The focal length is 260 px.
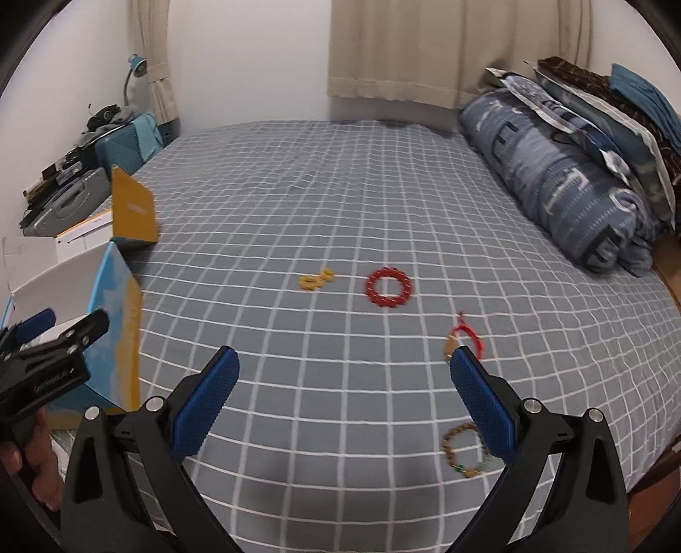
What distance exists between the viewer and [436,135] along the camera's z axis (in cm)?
95.8

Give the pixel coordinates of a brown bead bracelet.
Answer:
(463, 452)

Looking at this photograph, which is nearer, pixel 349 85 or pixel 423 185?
pixel 423 185

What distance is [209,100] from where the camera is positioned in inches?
37.52

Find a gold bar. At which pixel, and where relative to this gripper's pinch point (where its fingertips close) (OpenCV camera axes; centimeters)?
(463, 337), offset (15.4, 4.5, 19.1)

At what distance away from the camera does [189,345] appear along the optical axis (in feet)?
0.973

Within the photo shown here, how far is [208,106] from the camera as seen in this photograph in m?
0.975

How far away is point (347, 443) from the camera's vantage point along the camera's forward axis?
0.225m

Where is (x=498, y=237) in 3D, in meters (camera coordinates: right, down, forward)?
(0.335, -0.087, 0.512)

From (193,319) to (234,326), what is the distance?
2.77 inches

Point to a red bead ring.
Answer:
(387, 288)

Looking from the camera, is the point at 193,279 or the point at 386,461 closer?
the point at 386,461

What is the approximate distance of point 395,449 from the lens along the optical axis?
22.1cm

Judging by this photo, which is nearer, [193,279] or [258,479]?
[258,479]

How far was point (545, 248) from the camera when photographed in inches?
19.44

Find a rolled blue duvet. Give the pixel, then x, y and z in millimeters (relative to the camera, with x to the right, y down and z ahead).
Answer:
[554,179], at (501, -236, 456)

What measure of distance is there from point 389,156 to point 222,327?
30.33 inches

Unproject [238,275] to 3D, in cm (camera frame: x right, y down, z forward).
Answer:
(-17.8, -0.2, 40.0)

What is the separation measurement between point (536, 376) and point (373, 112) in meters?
1.155

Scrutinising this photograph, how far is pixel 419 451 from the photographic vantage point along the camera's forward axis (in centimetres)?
21.9

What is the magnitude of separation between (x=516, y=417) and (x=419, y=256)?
1.323 feet
